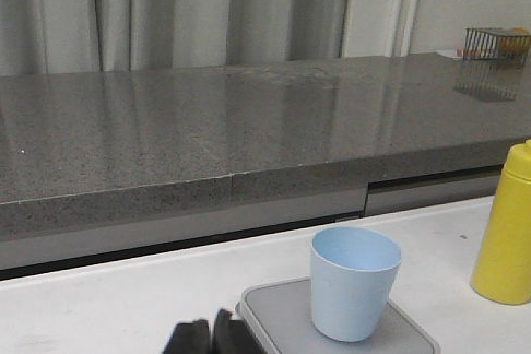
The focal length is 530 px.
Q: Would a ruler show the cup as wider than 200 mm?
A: No
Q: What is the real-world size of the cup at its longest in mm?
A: ~102 mm
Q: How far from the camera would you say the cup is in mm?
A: ~430 mm
